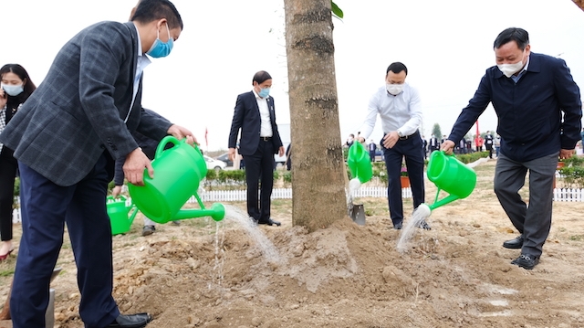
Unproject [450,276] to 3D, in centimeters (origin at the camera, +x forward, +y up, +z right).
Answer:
(275, -73, 103)

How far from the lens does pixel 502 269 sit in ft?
9.71

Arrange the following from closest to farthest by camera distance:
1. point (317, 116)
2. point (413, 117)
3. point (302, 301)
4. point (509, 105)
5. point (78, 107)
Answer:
point (78, 107)
point (302, 301)
point (317, 116)
point (509, 105)
point (413, 117)

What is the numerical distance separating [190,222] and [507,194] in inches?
153

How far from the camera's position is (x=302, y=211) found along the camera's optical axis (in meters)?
2.83

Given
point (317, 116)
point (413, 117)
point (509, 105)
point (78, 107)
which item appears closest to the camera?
point (78, 107)

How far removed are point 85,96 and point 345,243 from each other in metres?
1.64

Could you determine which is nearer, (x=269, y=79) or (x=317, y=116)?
(x=317, y=116)

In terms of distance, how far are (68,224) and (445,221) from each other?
4.27m

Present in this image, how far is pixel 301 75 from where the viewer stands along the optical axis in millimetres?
2787

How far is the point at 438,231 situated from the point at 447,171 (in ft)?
5.02

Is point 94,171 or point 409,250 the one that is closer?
point 94,171

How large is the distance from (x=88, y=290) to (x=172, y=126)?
961 millimetres

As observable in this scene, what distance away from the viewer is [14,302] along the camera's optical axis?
183 cm

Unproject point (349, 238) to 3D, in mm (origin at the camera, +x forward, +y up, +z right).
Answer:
(2637, -468, 357)

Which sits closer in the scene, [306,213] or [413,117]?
[306,213]

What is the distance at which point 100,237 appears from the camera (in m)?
2.14

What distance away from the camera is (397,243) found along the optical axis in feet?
11.0

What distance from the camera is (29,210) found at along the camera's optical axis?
6.02ft

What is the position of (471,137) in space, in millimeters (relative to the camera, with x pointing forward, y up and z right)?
(60281, 3786, 25654)

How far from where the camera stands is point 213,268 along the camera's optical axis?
3037 mm

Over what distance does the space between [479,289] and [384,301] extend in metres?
0.76

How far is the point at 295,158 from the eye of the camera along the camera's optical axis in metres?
2.86
